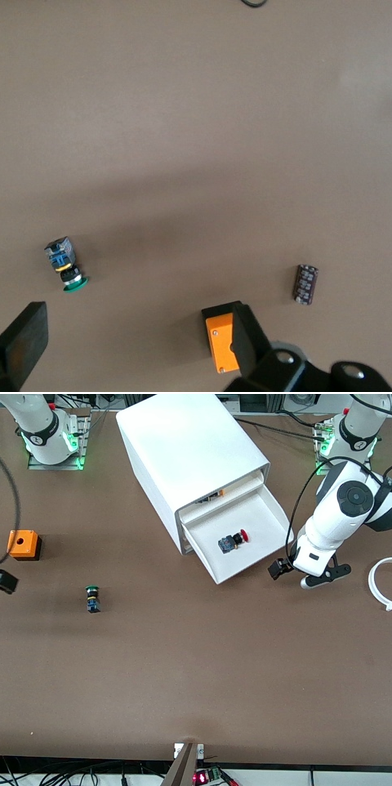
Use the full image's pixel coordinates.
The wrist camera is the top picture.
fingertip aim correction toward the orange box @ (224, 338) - right 10.7 cm, down 19.5 cm
